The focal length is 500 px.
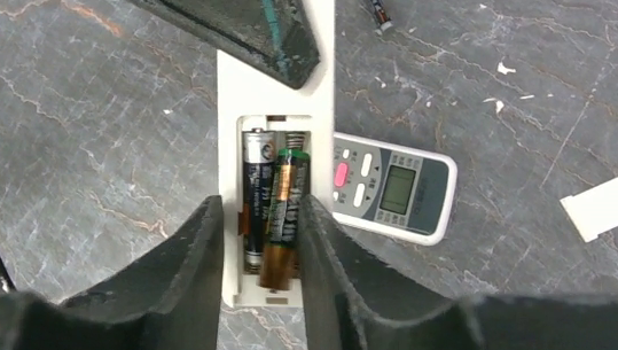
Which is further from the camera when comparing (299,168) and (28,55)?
(28,55)

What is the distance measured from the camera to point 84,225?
0.338m

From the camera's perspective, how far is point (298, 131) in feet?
0.493

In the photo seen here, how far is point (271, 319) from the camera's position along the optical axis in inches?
12.13

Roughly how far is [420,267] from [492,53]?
0.474 feet

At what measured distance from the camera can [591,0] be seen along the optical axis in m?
0.323

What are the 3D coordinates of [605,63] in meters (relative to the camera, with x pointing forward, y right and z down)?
(0.314, 0.181, -0.068)

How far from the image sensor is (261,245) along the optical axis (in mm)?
154

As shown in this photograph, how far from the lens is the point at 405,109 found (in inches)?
12.78

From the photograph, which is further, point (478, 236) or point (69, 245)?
point (69, 245)

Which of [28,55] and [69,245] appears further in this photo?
[28,55]

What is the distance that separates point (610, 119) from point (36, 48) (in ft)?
1.343

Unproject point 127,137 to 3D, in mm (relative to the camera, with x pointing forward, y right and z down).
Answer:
(348, -131, -27)

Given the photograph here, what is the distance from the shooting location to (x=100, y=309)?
0.221ft

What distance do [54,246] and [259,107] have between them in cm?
26.2

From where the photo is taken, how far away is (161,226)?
33.0 cm

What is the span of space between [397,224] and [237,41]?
185 mm

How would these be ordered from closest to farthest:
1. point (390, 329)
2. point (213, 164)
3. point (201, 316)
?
point (390, 329), point (201, 316), point (213, 164)

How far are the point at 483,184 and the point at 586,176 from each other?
0.057 m

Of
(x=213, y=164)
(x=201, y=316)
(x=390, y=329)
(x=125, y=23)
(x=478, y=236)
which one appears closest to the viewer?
(x=390, y=329)

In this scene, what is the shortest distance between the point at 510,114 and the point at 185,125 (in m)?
0.214

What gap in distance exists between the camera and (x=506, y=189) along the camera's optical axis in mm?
306

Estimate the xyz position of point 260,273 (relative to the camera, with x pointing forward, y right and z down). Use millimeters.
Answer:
(154, -15, 30)
